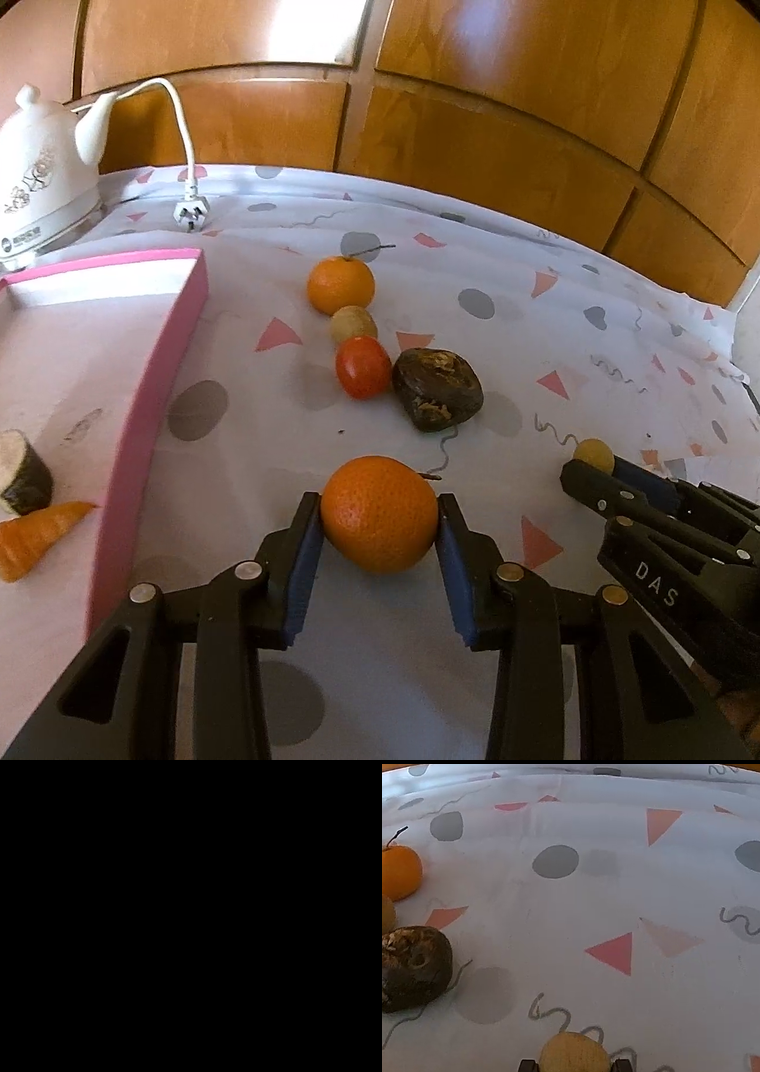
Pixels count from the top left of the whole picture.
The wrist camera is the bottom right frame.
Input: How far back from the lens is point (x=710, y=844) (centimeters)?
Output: 22.1 cm or so.
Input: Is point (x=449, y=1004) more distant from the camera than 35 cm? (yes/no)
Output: no
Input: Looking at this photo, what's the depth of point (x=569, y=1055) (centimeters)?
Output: Close to 10.4 cm.
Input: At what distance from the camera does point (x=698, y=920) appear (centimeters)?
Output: That's 17.9 cm.
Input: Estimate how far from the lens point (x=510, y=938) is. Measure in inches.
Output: Looks like 6.9 in.
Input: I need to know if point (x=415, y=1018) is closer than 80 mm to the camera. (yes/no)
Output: no
